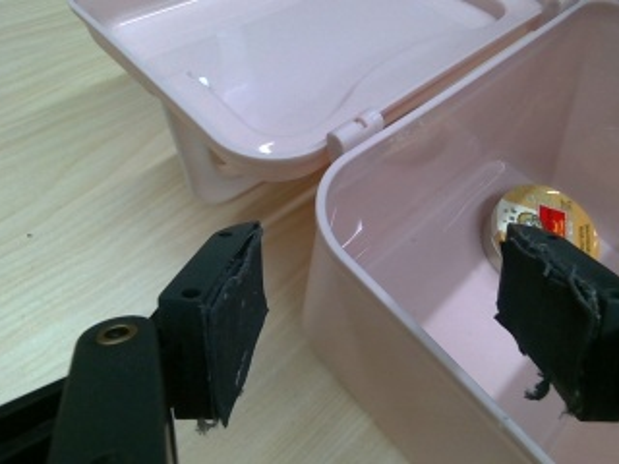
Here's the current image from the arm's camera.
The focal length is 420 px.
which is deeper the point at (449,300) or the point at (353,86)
point at (449,300)
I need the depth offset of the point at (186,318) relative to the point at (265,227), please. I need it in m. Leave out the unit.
-0.195
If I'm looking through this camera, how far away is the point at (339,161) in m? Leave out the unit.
0.135
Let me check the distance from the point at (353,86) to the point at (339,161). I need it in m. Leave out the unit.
0.076
